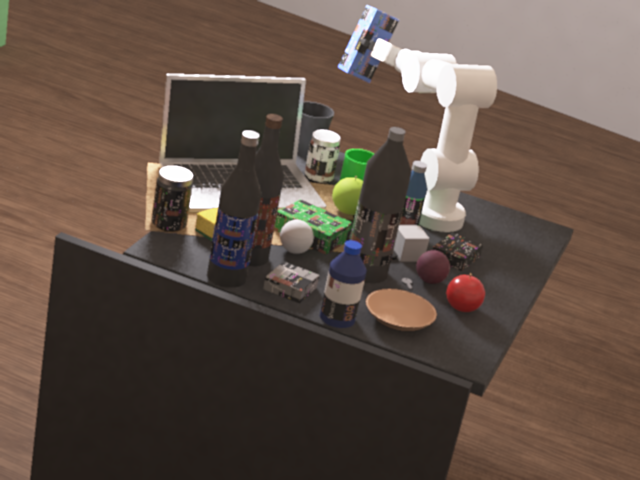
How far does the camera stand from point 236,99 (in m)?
3.032

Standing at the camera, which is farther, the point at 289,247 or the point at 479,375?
the point at 289,247

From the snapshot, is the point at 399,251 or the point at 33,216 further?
the point at 33,216

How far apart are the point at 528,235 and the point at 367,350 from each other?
0.914 meters

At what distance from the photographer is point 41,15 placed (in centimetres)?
548.8

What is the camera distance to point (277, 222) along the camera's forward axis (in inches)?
112.07

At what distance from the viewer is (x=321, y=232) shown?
2792 millimetres

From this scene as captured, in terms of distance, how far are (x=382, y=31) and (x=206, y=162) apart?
58.0 cm

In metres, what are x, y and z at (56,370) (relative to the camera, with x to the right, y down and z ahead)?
(-0.475, 0.235, 2.506)

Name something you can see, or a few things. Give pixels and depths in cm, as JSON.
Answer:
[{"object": "box", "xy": [320, 224], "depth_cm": 282.1}, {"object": "jar", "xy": [172, 199], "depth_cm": 273.2}]

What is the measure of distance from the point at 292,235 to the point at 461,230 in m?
0.452

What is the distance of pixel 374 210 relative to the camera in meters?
2.664

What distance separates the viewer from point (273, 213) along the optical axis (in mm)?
2672

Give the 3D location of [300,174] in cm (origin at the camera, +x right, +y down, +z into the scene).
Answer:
(-4.3, -14.5, 309.0)

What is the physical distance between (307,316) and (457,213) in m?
0.569

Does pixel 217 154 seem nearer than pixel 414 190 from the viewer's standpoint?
No

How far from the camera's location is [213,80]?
299.7 cm

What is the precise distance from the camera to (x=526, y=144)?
5213 millimetres
